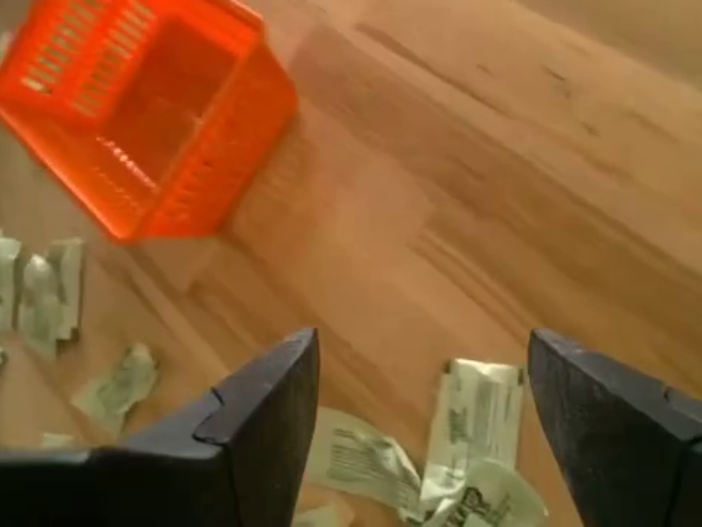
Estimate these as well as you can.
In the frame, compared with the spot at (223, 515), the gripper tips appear higher.
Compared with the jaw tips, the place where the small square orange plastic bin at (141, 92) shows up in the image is higher.
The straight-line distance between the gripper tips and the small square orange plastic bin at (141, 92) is 0.276m.
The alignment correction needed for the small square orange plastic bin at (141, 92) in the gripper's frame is 0.162m left and 0.053m up.
